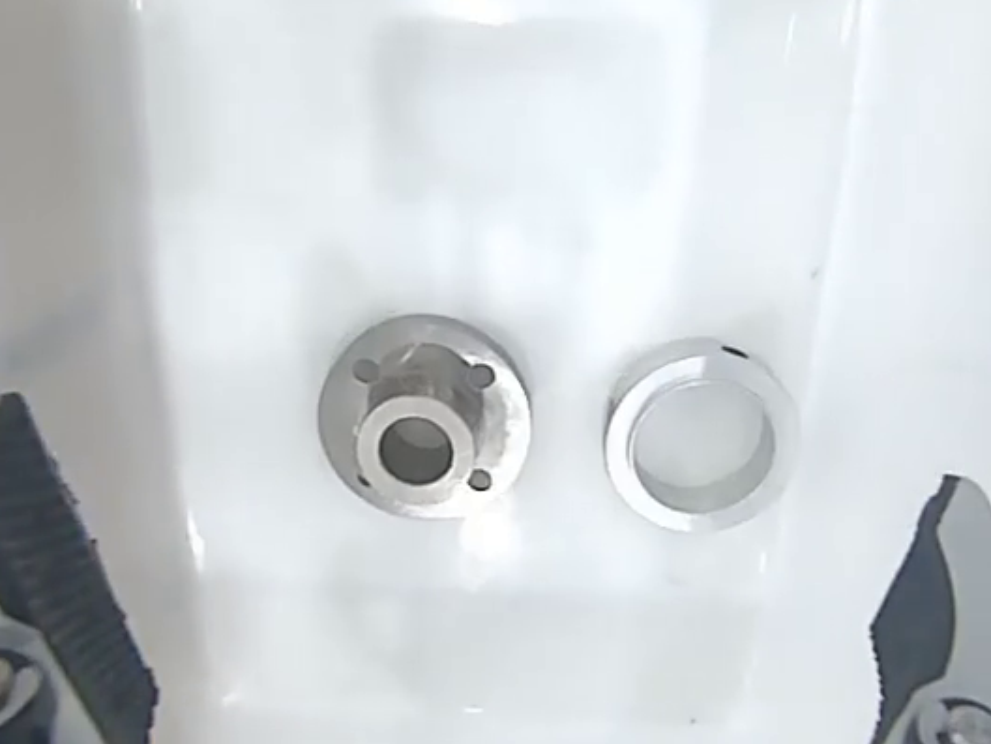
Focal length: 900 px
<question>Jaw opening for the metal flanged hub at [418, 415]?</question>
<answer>It's about 54 mm across.</answer>
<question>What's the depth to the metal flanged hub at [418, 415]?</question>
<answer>It's 218 mm away.</answer>
